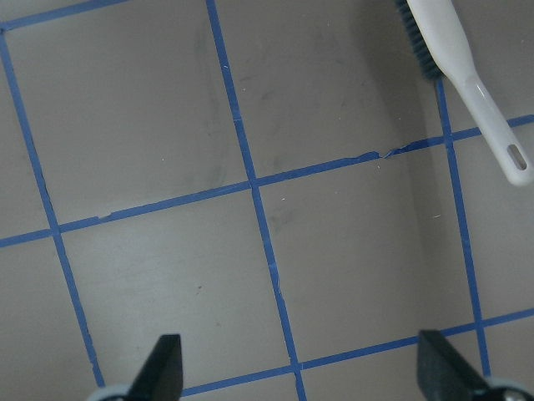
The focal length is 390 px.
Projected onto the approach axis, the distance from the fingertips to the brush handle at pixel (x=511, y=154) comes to 23.2 cm.
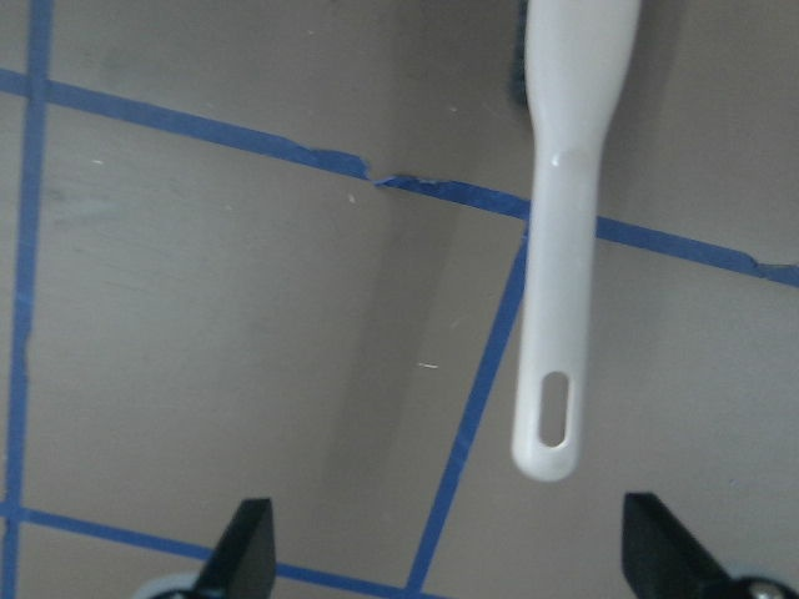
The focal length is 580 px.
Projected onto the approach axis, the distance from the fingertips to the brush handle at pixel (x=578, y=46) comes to 4.7 cm.
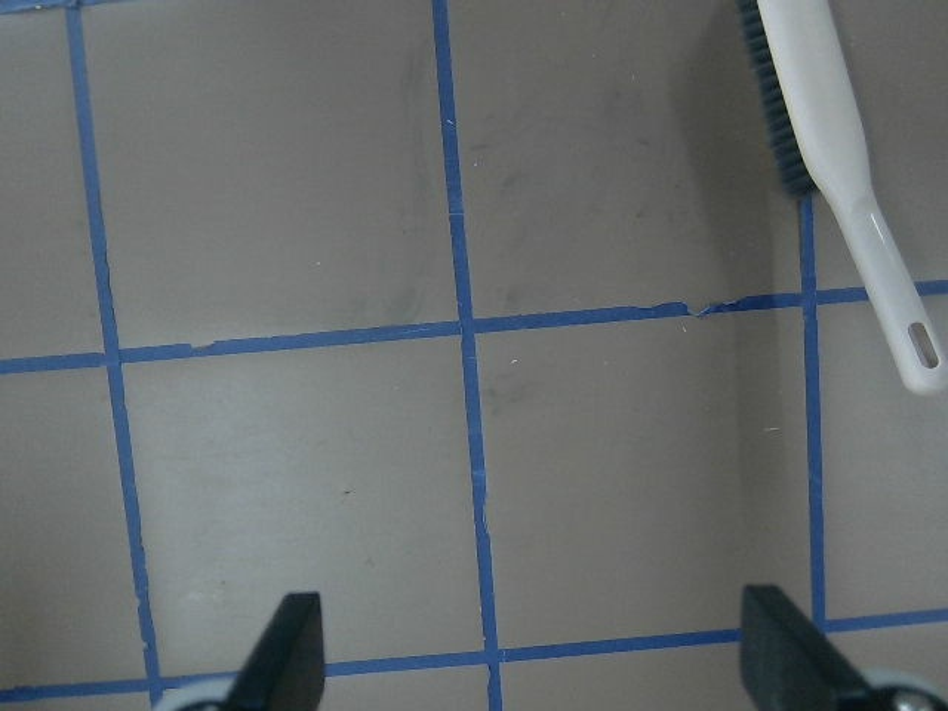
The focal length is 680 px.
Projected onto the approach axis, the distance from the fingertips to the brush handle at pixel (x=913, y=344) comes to 24.0 cm.
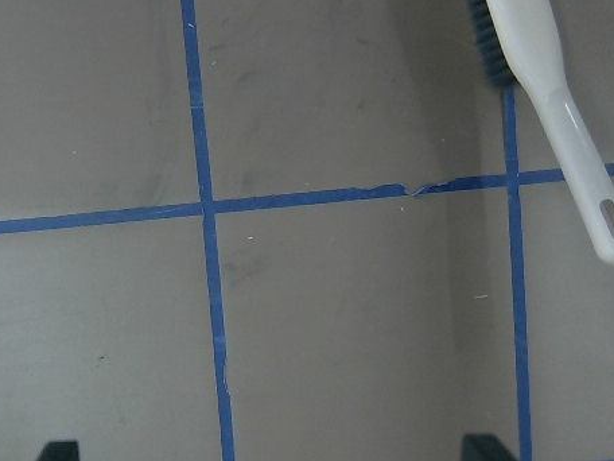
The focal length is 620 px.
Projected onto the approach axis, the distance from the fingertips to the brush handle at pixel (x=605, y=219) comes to 25.0 cm.
